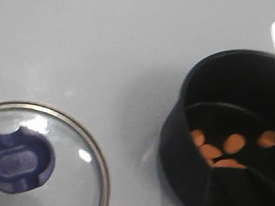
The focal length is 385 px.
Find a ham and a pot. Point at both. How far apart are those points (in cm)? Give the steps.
Ham: at (229, 150), depth ≈ 40.6 cm
Pot: at (241, 134), depth ≈ 42.3 cm
Gap across the image ≈ 2.5 cm
Depth gap = 42.3 - 40.6 = 1.7 cm
Straight-line distance = √(gap across the image² + depth gap²) = √(2.5² + 1.7²) = 3.0 cm
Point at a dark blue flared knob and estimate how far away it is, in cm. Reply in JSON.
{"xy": [19, 190], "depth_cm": 30.2}
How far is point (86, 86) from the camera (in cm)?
43.6
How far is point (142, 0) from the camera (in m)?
0.530
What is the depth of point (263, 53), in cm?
37.7
